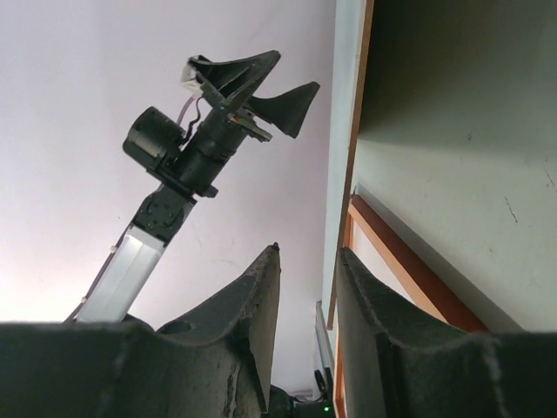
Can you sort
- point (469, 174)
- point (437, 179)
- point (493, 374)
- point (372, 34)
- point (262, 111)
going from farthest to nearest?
point (262, 111) → point (372, 34) → point (437, 179) → point (469, 174) → point (493, 374)

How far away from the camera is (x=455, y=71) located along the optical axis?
0.711ft

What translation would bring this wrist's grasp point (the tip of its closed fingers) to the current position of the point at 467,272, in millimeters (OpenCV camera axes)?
(95, 19, 54)

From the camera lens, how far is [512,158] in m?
0.164

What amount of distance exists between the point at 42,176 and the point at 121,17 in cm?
36.3

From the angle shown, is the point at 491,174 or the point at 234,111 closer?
the point at 491,174

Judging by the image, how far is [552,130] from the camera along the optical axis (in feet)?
0.454

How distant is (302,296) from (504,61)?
0.820 metres

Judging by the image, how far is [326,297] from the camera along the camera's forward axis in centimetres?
78.3

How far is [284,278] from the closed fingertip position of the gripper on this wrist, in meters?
0.781

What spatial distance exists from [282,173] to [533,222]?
691 mm

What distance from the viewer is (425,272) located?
0.252m

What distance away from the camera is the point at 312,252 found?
2.933 ft

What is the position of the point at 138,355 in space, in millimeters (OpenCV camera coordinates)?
(-12, 13, 34)

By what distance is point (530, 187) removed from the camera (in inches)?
5.96

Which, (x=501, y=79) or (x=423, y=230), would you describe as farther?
(x=423, y=230)

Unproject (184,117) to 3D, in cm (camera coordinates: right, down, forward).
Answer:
(-18.9, -18.6, 78.6)

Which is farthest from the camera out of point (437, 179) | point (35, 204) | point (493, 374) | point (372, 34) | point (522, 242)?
point (35, 204)

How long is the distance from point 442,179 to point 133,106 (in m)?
0.697

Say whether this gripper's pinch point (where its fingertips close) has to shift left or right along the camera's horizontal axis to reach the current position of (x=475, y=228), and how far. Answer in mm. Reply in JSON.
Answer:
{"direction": "right", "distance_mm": 96}

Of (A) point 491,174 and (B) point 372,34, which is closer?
(A) point 491,174

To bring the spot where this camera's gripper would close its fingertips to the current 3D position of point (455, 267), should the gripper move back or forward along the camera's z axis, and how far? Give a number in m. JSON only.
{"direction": "forward", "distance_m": 0.069}

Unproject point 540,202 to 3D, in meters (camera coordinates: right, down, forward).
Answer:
(0.108, -0.003, 0.145)

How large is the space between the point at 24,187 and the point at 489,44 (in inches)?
35.66

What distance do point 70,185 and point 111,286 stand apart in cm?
39.2

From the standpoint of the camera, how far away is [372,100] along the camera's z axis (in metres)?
0.404

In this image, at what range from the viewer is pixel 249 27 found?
0.731m
